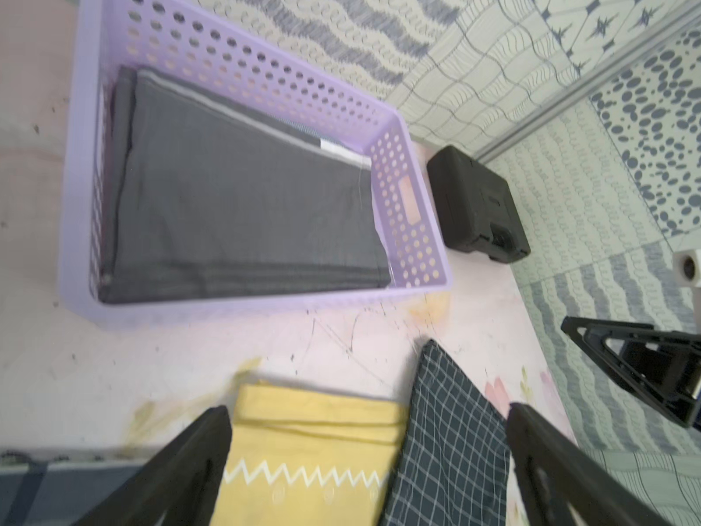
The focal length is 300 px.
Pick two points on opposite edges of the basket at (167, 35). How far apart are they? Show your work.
Physical size ≈ 34.1 cm
Edge pixels: (65, 163), (418, 163)
Apparent size = 418 − 65 = 353 px
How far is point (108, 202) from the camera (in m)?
0.212
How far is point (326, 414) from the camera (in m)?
0.269
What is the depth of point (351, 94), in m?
0.367
